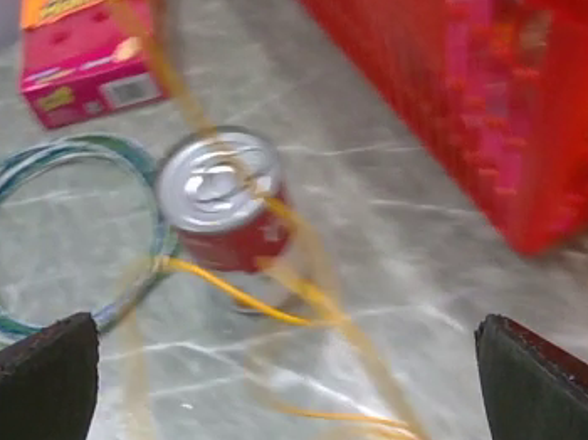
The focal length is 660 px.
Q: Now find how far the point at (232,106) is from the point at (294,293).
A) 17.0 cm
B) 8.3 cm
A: A)
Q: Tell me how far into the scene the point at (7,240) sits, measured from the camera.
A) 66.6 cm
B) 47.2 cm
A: B)
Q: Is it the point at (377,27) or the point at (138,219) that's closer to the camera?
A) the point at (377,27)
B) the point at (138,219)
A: A)
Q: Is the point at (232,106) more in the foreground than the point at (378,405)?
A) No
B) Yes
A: A)
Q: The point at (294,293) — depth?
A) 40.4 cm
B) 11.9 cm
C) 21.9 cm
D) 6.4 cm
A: A)
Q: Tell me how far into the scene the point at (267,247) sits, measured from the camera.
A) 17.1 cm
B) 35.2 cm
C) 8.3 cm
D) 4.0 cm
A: B)
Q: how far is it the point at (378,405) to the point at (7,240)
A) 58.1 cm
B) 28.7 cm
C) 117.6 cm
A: B)
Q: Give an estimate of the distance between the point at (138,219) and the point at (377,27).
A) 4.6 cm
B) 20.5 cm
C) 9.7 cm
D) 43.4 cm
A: B)
